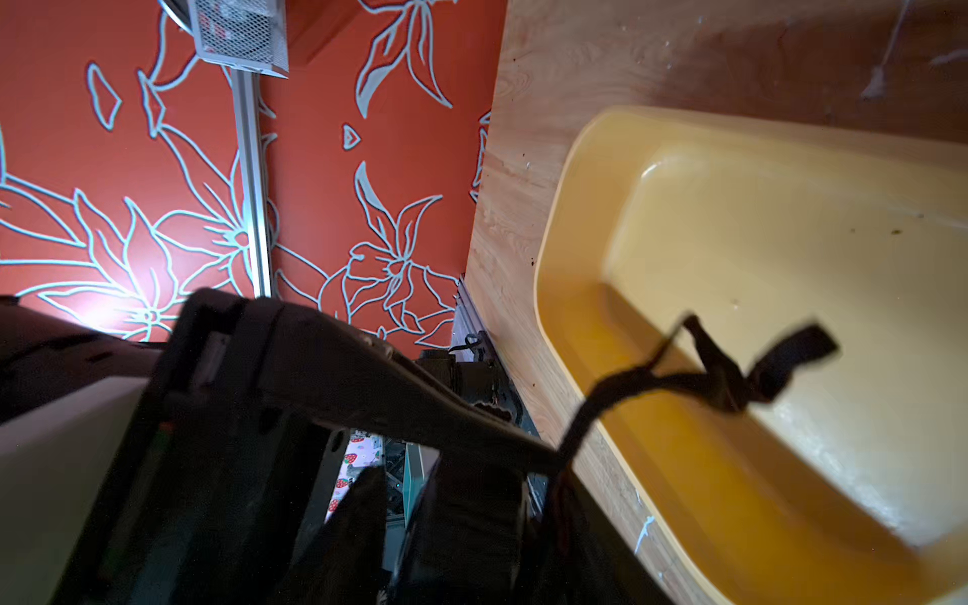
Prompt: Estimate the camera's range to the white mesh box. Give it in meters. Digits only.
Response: 0.464

